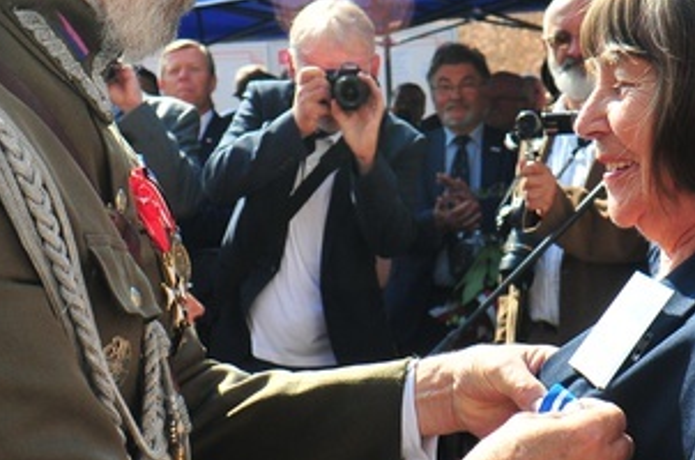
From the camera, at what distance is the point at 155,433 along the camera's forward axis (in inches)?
62.5

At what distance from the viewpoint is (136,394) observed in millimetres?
1617

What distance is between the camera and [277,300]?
4577 millimetres

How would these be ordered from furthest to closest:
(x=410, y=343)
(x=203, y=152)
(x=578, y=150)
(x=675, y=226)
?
(x=203, y=152), (x=410, y=343), (x=578, y=150), (x=675, y=226)

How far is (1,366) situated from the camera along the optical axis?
1.27m

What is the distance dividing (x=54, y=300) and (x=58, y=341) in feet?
0.19

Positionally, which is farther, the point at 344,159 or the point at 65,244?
the point at 344,159

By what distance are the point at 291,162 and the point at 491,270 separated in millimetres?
801

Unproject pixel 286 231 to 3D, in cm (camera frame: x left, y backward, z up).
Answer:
(21, -456, 0)

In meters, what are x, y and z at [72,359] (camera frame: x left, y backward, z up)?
(0.28, -1.34, -0.13)

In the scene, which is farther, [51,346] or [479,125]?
[479,125]

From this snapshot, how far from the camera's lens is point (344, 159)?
4.58 m

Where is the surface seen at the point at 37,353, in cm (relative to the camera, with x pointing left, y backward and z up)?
(31, -130, -12)

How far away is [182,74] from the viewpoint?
22.0ft

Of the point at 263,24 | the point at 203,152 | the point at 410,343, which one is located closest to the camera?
the point at 410,343

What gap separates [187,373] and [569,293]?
2136 mm

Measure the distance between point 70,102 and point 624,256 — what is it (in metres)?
2.51

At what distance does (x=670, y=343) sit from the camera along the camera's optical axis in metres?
1.49

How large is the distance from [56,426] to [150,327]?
1.16 feet

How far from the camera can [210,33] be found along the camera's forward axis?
30.1 feet

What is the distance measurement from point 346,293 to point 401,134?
0.66m

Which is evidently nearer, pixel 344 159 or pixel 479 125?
pixel 344 159

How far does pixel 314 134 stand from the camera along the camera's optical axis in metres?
4.59
